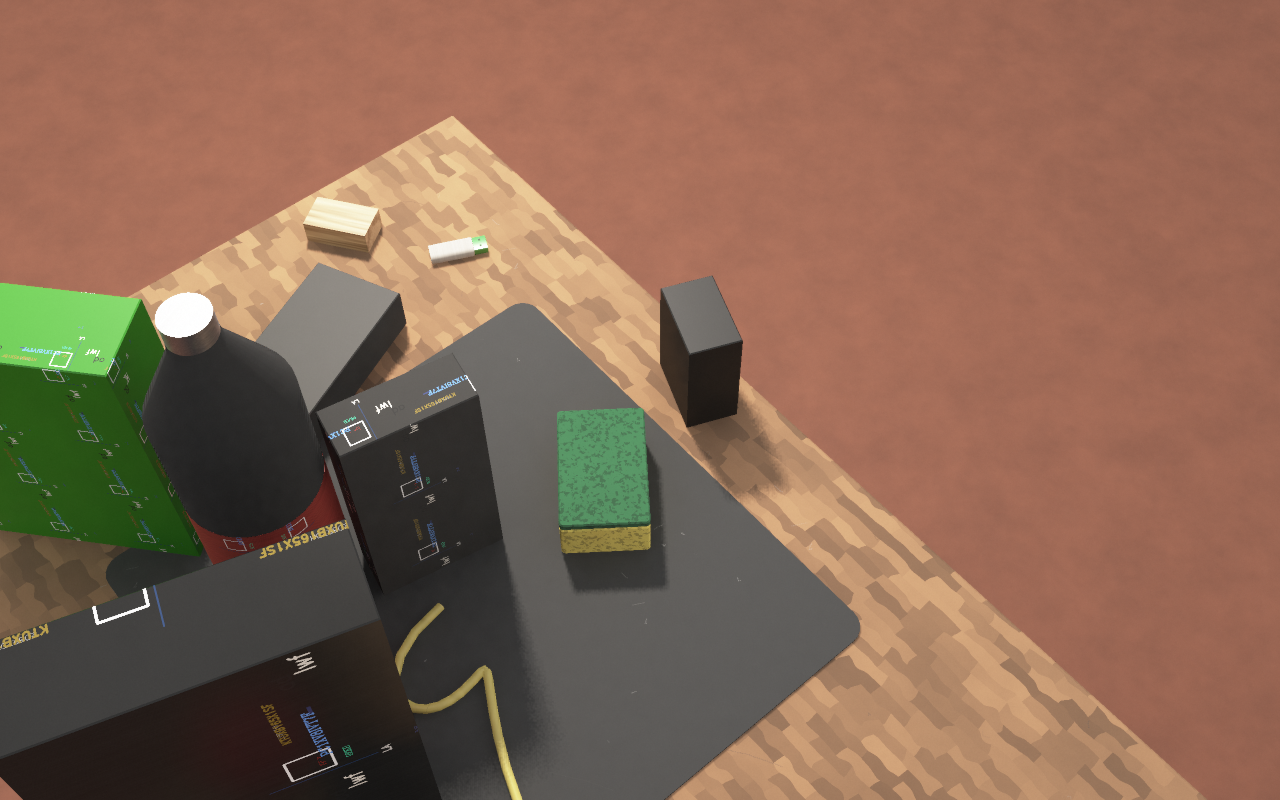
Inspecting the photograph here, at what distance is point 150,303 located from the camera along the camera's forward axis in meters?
1.157

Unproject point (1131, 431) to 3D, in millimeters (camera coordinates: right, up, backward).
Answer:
(640, -41, -1860)

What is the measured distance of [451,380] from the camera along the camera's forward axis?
0.887 m

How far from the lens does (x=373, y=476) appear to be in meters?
0.887

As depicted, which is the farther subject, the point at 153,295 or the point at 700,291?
the point at 153,295

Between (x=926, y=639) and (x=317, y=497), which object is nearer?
(x=317, y=497)

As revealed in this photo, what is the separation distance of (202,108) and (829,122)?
3.190 feet

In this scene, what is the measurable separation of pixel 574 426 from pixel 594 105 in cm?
128.0

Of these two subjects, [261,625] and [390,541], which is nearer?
[261,625]

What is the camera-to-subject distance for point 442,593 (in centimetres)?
100.0

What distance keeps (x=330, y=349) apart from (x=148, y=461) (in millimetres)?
196

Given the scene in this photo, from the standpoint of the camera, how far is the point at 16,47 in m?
2.309

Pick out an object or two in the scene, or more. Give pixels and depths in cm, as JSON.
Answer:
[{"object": "box", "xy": [414, 471], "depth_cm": 90.6}, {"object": "plug", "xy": [458, 249], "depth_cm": 117.6}]

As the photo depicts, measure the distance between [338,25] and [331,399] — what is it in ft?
4.699

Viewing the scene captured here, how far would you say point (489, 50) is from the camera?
7.537ft

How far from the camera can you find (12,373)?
85.5 cm

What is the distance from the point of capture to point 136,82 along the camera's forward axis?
225.9cm

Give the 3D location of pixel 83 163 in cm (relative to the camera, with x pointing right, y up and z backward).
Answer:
(-83.9, 35.7, -215.6)
